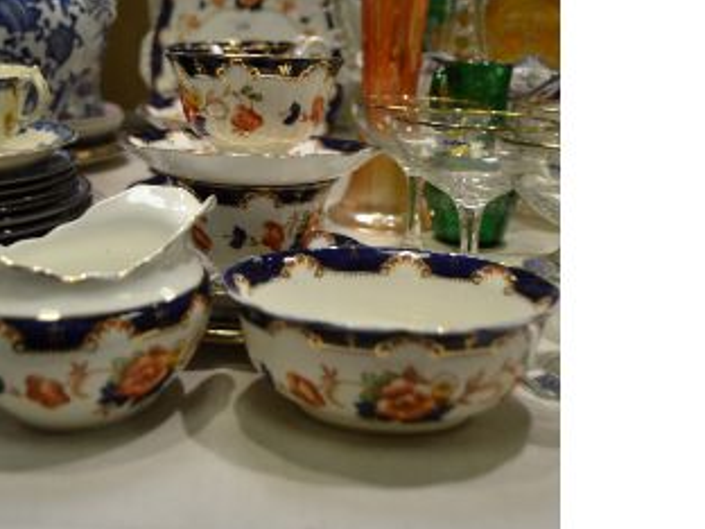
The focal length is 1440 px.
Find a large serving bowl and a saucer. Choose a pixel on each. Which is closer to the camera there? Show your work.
Large serving bowl: at (389, 333), depth ~ 64.7 cm
Saucer: at (247, 166), depth ~ 81.1 cm
Comparison: 64.7 < 81.1
Closer to the camera: large serving bowl
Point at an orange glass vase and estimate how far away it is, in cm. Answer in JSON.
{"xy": [389, 39], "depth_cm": 104.4}
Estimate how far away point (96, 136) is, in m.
1.17
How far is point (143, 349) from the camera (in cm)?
66.8
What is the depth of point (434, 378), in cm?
65.3
